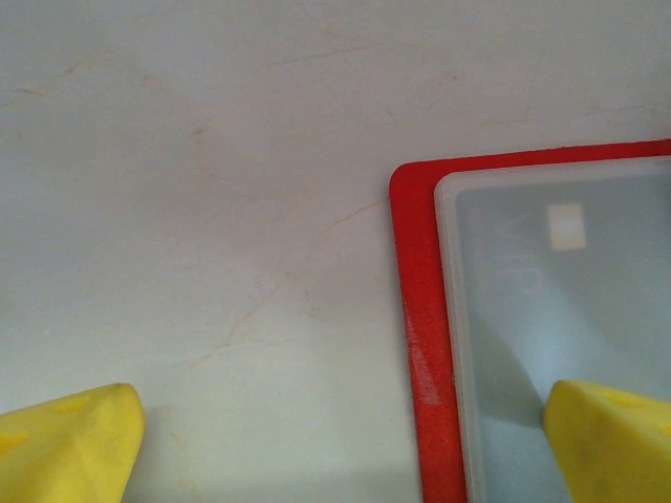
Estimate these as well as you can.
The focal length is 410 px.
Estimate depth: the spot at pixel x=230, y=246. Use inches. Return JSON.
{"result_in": 4.3}

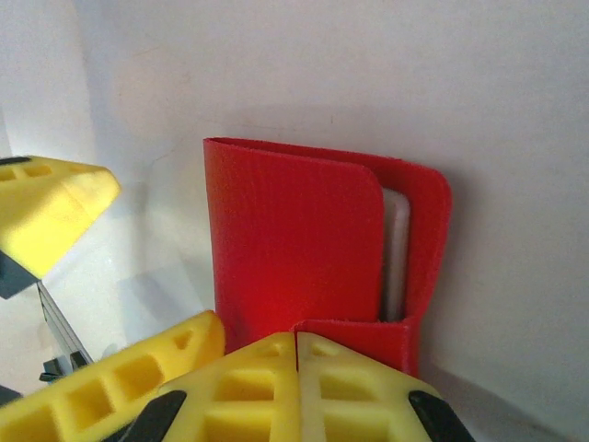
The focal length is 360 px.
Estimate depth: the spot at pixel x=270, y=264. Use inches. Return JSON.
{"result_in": 4.1}

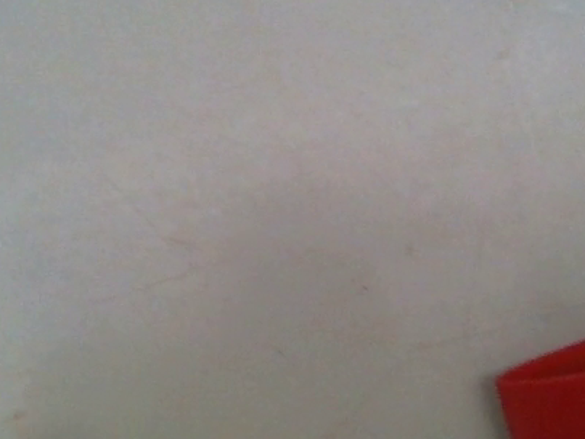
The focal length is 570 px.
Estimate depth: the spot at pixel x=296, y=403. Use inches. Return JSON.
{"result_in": 4.3}

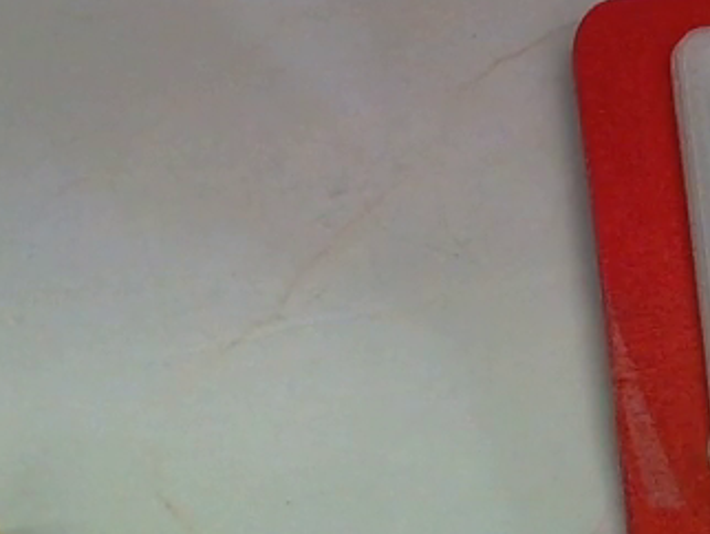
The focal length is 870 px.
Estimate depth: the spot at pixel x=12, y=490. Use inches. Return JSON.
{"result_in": 4.3}

